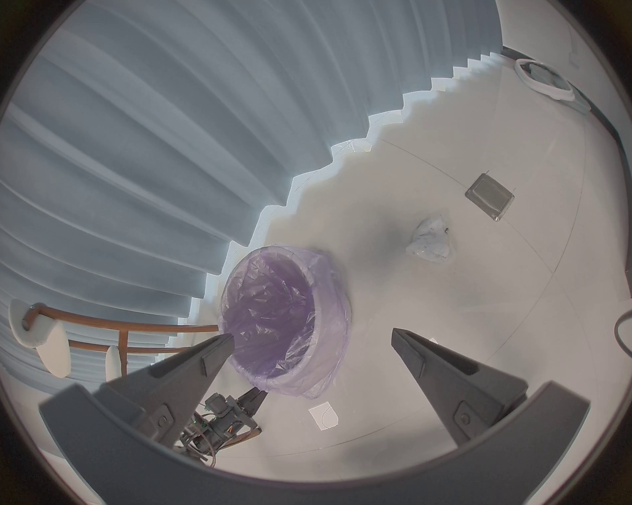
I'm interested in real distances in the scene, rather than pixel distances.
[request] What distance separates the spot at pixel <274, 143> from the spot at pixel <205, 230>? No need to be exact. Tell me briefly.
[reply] Somewhere around 42 centimetres.
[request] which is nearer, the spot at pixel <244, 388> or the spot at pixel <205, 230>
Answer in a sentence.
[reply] It looks like the spot at pixel <244, 388> is nearer.
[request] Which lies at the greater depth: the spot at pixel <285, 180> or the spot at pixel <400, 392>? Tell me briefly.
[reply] the spot at pixel <285, 180>
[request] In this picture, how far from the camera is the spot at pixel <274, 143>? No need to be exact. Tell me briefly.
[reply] 50 centimetres from the camera.
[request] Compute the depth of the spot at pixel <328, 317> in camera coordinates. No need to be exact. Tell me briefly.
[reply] Maybe 24 centimetres.
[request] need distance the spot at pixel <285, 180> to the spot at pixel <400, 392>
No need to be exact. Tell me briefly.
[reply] About 74 centimetres.
